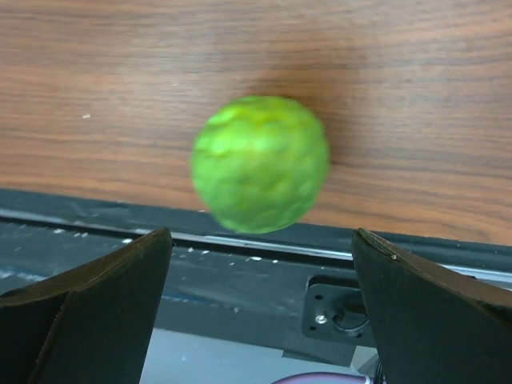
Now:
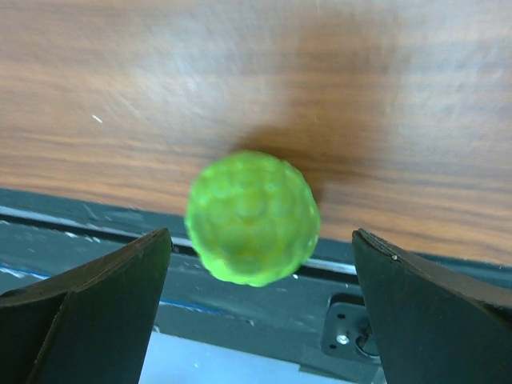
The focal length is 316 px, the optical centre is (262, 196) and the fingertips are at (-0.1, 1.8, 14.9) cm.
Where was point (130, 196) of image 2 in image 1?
[117, 190]
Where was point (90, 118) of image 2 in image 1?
[79, 115]
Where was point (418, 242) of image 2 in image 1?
[383, 222]
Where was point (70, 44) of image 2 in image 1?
[60, 45]
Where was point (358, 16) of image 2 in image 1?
[320, 22]
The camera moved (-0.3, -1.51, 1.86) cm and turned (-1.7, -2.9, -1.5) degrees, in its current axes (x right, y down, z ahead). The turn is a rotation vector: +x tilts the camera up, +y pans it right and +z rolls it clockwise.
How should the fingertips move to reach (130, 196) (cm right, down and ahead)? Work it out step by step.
Match in image 1: (117, 190)
Lens distortion: small
With the camera's turn undone = (117, 190) rotated by (1.7, 2.9, 1.5) degrees = (136, 177)
Shift in y = 177 - 196 = -19 px
Pixels from centre = 177 - 196 = -19 px
Depth = (focal length * move down - pixels from centre * move ahead) / shift = (316 * (-1.51) - (-19) * 1.86) / (-19) = (-477.16 - (-35.34)) / (-19) = -441.82 / (-19) = 23.3 cm
Right of the camera = (x - centre x) * depth / focal length = (130 - 262) * 23.3 / 316 = -9.7 cm
Down from the camera = (y - centre y) * depth / focal length = (196 - 196) * 23.3 / 316 = 0.0 cm
Offset = (right, down, depth) - fingertips = (-9.7, 0.0, 23.3) - (-0.1, 1.8, 14.9) = (-9.6, -1.8, 8.4) cm
Between the fingers? no
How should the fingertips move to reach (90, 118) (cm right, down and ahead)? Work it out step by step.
Match in image 1: (79, 115)
Lens distortion: small
With the camera's turn undone = (79, 115) rotated by (1.7, 2.9, 1.5) degrees = (101, 103)
Shift in y = 103 - 118 = -15 px
Pixels from centre = 103 - 196 = -93 px
Depth = (focal length * move down - pixels from centre * move ahead) / shift = (316 * (-1.51) - (-93) * 1.86) / (-15) = (-477.16 - (-172.98)) / (-15) = -304.18 / (-15) = 20.3 cm
Right of the camera ~ -11.2 cm
Down from the camera ~ -5.1 cm
Offset = (right, down, depth) - fingertips = (-11.2, -5.1, 20.3) - (-0.1, 1.8, 14.9) = (-11.1, -6.9, 5.4) cm
Between the fingers? no
